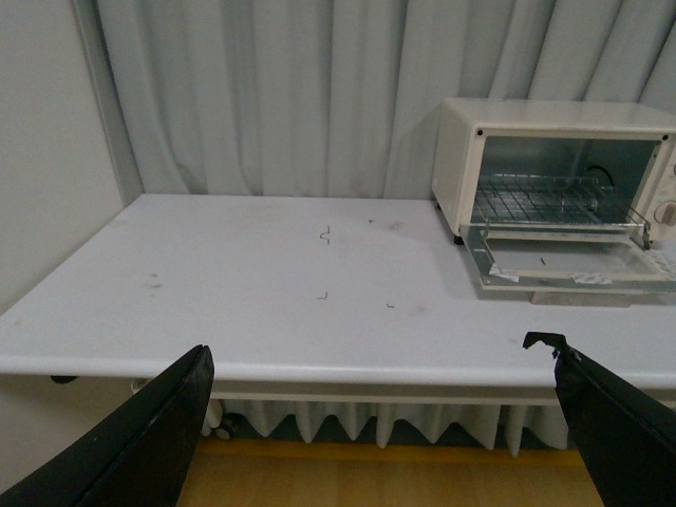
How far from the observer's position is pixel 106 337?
48.9 cm

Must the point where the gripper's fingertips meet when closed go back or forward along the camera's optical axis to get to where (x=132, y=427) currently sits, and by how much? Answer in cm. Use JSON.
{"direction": "back", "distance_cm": 2.9}

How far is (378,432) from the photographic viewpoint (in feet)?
3.136

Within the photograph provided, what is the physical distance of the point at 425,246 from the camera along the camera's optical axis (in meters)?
0.693

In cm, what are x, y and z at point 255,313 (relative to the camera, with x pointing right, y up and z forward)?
(-10.4, -6.7, 53.0)

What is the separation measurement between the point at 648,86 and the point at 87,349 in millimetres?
923

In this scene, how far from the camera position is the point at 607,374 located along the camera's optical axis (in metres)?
0.088

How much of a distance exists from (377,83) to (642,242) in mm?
479

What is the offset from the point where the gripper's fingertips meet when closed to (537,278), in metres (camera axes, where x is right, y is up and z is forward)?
(0.234, -0.001, 0.411)

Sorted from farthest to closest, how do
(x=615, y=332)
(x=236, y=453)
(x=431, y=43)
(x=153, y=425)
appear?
1. (x=236, y=453)
2. (x=431, y=43)
3. (x=615, y=332)
4. (x=153, y=425)

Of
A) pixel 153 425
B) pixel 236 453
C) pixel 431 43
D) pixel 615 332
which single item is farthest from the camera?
pixel 236 453

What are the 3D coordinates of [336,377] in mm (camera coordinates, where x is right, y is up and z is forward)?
(-1, -124, 443)

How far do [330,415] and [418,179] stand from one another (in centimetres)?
61.8

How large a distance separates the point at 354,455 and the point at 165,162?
2.495 feet

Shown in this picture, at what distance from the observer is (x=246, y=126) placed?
0.768 metres

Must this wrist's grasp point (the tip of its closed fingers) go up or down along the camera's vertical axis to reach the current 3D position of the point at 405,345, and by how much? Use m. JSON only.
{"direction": "down", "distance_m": 0.077}

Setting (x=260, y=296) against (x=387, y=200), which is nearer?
(x=260, y=296)

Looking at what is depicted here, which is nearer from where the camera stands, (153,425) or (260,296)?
(153,425)

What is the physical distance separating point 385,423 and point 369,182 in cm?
53.2

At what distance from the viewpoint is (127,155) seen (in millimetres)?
788

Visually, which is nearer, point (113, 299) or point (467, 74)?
point (113, 299)

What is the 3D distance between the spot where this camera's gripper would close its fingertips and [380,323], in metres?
0.419

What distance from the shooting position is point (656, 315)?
1.765ft

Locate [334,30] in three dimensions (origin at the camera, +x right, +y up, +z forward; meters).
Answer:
(-0.005, 0.371, 0.677)

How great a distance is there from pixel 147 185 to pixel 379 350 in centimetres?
60.2

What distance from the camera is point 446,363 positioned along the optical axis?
1.505 feet

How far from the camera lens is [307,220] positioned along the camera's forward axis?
77.8 cm
